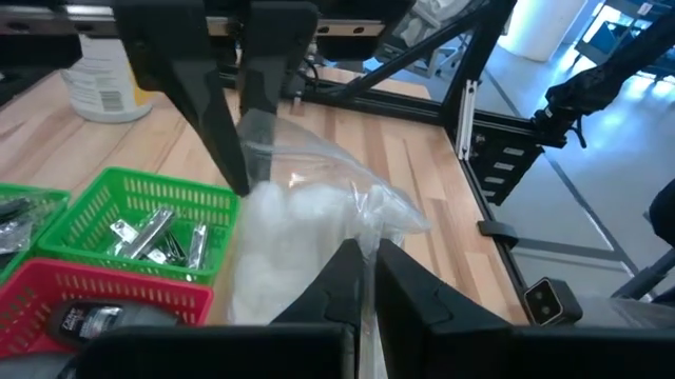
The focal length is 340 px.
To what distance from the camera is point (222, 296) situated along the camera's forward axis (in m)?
0.348

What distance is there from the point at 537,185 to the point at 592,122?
60.17 inches

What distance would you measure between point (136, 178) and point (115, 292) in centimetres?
13.2

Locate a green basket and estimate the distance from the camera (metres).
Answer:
(128, 212), 0.390 metres

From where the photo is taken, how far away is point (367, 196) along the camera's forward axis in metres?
0.115

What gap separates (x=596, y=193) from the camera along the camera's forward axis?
222.0 centimetres

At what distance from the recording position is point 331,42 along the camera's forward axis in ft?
0.611

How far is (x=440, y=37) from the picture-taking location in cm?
59.6

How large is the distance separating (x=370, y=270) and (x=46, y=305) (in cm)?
33.5

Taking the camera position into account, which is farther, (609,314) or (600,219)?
(600,219)

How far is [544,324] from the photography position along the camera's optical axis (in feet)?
1.245

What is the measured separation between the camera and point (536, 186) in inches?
84.45

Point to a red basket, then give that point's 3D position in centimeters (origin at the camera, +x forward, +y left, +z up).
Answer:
(63, 290), at (29.1, 23.8, -8.4)

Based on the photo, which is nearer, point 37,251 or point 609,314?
point 37,251

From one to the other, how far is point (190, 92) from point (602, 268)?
7.069ft

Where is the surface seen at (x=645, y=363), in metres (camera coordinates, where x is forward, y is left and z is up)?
(0.036, -0.032, -0.018)

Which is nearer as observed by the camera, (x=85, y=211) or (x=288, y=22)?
(x=288, y=22)

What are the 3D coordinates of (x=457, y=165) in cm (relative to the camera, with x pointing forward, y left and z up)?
(61.7, -21.2, 4.9)

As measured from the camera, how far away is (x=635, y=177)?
8.159ft
